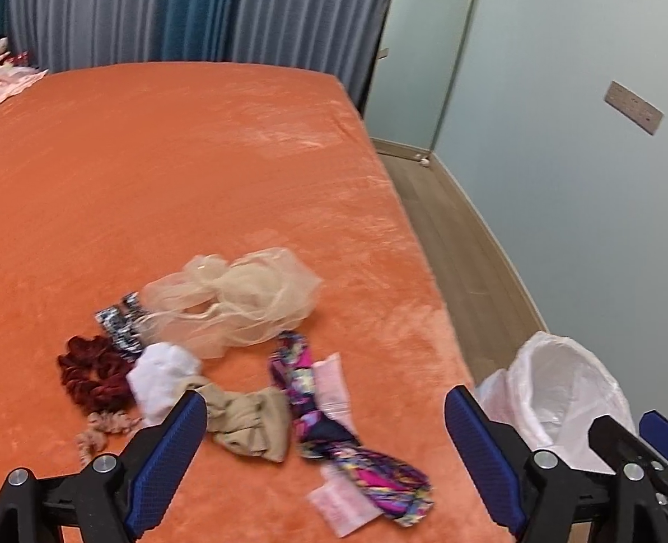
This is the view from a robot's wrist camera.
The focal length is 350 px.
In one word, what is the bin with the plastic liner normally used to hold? Trash
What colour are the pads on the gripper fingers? Dark blue
Taking 10 centimetres as the threshold, is the white wad at (x=159, y=379) beyond it from the camera? Yes
depth from camera for the orange bed at (x=153, y=183)
(Unit: cm) Answer in a sentence. The orange bed at (x=153, y=183) is at a depth of 49.8 centimetres.
Estimate depth: the colourful ribbon at (x=322, y=425). (Unit: cm) Tell me briefly. The colourful ribbon at (x=322, y=425) sits 25.6 centimetres from the camera.
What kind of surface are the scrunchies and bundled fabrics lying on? They are lying on a bed with a soft orange cover.
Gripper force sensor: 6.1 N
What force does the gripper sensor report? 6.1 N
Not the pixel distance, the real one: how far is the surface at (x=492, y=268) from the colourful ribbon at (x=322, y=425) in cm? Answer in a sentence. In the real scene, the surface at (x=492, y=268) and the colourful ribbon at (x=322, y=425) are separated by 138.6 centimetres, point to point.
